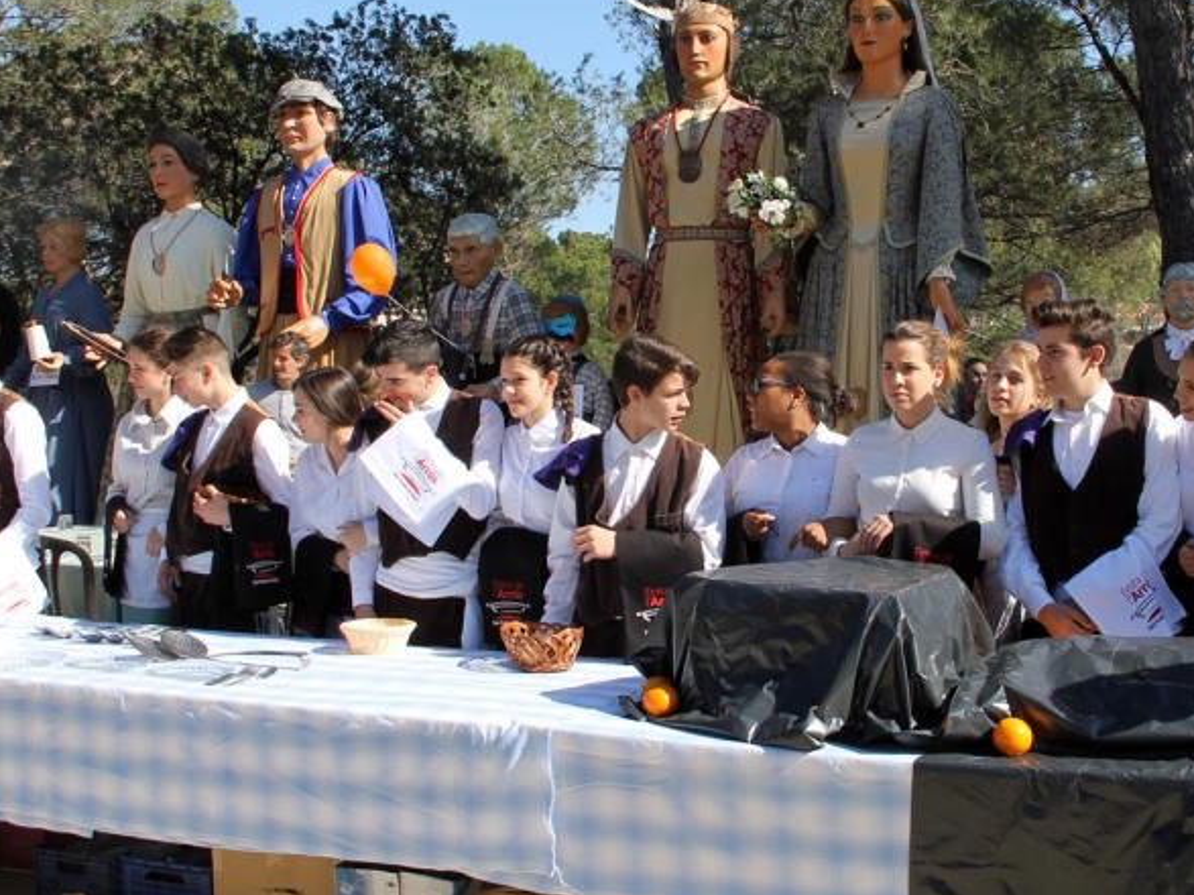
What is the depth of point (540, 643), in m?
3.541
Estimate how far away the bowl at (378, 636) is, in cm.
379.7
